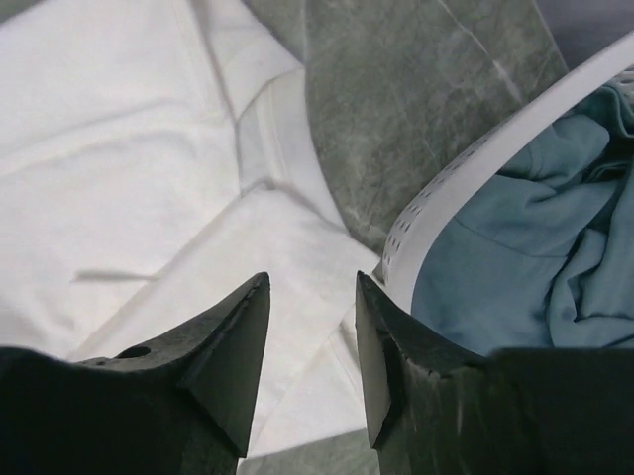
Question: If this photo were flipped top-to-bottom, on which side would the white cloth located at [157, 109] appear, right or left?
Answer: left

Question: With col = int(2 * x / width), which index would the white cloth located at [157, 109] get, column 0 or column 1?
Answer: column 0

